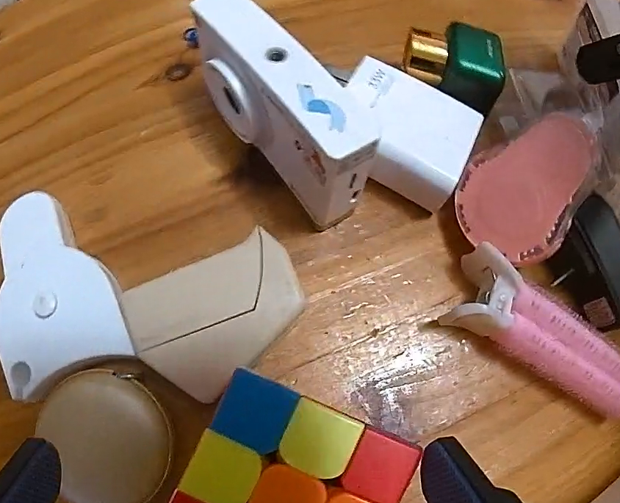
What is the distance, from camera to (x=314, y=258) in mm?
178

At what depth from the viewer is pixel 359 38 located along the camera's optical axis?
219 millimetres

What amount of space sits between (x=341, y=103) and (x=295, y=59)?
23 millimetres

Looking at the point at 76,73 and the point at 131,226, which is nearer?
the point at 131,226

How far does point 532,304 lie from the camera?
155mm

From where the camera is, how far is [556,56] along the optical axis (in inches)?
9.21

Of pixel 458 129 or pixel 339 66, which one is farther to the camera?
pixel 339 66

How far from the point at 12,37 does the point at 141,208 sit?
163 millimetres

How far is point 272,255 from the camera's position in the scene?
14.9 cm

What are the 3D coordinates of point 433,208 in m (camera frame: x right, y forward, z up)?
(0.051, 0.181, 0.019)

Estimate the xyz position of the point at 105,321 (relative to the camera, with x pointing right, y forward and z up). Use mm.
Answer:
(-70, 143, -23)

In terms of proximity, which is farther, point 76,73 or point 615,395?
point 76,73

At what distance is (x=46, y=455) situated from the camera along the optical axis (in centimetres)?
8.7

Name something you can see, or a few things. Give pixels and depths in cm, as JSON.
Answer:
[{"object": "pink hair clip", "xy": [560, 338], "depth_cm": 15.3}, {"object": "pink oval brush", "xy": [527, 184], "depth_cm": 16.1}, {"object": "black adapter", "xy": [600, 265], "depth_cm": 16.2}, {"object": "white charger block", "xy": [424, 133], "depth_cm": 16.9}, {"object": "wooden tabletop", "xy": [104, 67], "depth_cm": 20.4}, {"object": "round gold case", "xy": [106, 439], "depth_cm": 13.3}]

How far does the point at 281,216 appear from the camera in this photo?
0.182 meters

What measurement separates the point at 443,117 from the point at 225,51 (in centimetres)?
8.7

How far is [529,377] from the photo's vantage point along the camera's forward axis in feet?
0.555

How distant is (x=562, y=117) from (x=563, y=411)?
0.121 meters
